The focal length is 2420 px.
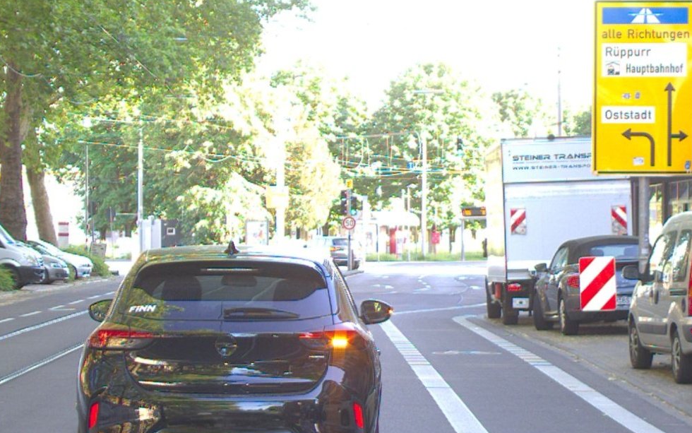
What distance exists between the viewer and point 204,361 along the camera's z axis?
41.9 feet

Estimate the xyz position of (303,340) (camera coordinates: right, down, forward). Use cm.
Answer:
(-22, 65, 1272)

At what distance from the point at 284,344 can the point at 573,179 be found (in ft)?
92.5

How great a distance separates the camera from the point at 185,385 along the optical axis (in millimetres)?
12670

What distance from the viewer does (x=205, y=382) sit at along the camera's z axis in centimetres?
1271

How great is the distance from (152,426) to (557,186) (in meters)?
28.3

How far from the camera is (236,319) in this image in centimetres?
1278

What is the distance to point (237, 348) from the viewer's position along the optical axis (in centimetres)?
1269

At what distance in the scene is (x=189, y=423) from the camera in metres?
12.3

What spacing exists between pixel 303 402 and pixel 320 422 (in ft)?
0.47

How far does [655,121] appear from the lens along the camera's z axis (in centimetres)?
3435

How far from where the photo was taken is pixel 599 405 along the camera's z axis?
21935 mm

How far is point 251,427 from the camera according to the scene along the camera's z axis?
12649 millimetres

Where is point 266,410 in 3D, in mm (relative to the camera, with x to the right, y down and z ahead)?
(-416, 1008, 12649)

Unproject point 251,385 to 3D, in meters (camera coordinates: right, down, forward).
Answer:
(-0.49, 0.88, 12.64)
